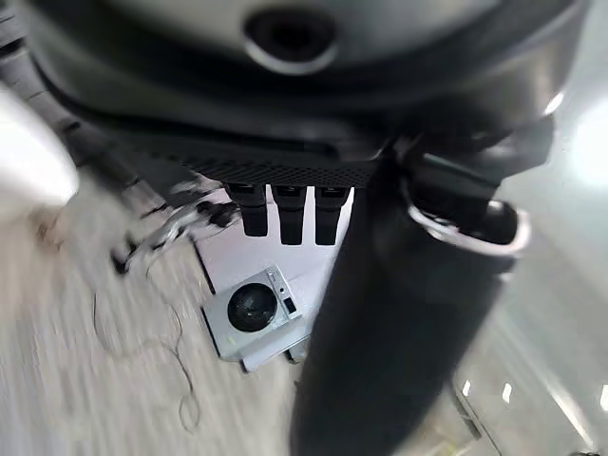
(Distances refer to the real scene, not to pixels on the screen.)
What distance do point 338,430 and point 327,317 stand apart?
30 mm

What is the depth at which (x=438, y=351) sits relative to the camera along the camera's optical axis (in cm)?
6.3

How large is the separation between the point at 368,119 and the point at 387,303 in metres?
0.037

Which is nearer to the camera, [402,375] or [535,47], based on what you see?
[535,47]

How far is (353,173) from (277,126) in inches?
1.06

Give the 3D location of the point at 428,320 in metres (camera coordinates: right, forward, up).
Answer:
(0.023, 0.061, -0.017)

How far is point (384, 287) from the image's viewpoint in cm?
6.0

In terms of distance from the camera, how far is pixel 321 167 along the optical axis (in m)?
0.066

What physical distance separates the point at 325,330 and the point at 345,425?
25 millimetres

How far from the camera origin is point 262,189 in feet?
0.480

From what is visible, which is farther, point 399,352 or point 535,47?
point 399,352

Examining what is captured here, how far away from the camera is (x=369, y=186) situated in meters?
0.063

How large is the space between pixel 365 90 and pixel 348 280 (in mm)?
38

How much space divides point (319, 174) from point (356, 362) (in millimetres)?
48

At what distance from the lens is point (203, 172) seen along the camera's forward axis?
0.081 meters

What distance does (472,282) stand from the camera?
57mm

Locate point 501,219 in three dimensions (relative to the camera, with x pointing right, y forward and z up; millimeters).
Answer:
(40, 63, 4)

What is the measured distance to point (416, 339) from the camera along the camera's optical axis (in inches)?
2.47

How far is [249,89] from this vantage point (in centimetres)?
4.7

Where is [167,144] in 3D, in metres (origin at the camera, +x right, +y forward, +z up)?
(-0.031, 0.059, 0.019)
